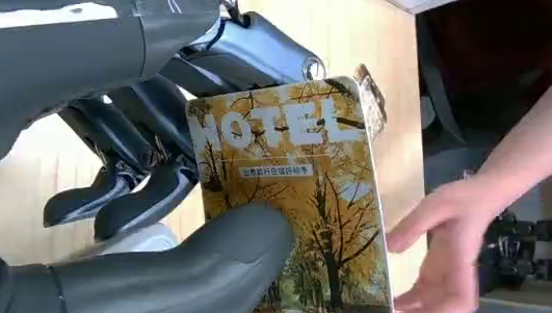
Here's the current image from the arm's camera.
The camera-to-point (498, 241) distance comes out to 170.8 cm.
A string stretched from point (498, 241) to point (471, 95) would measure 132.4 cm.
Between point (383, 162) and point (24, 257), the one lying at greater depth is point (383, 162).
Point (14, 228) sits 19.7 cm from the camera.
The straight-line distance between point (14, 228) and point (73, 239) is 2.8 cm.
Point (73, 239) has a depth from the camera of 21.7 cm.
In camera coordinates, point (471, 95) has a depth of 60.7 cm.
